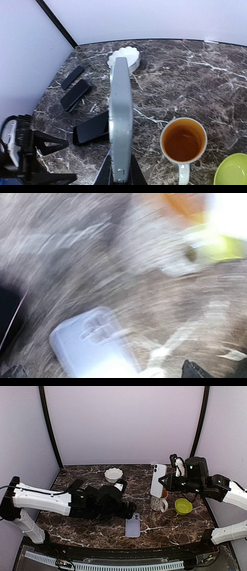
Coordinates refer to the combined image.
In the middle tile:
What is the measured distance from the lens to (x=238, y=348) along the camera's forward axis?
32.4 centimetres

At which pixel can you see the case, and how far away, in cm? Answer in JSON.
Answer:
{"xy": [99, 358], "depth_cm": 24.7}

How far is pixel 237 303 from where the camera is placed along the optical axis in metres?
0.368

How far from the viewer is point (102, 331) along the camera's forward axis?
0.263 m

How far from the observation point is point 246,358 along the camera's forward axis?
0.321 m

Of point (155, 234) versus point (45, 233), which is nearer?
point (155, 234)

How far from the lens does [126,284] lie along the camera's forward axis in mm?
305

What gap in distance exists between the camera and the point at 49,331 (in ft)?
0.791

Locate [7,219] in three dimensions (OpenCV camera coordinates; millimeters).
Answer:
(-200, -114, 286)

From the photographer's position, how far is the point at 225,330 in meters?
0.330

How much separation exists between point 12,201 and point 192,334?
0.401 meters

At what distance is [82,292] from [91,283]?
0.067ft

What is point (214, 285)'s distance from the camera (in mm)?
364

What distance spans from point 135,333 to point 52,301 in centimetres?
12.6

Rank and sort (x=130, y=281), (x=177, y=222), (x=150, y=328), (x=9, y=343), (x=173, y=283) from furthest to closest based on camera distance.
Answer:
(x=173, y=283)
(x=130, y=281)
(x=150, y=328)
(x=177, y=222)
(x=9, y=343)

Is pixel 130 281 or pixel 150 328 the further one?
pixel 130 281

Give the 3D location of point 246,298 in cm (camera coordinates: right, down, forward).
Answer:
(27.9, 3.2, 38.5)

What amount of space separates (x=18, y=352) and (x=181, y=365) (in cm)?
23.3
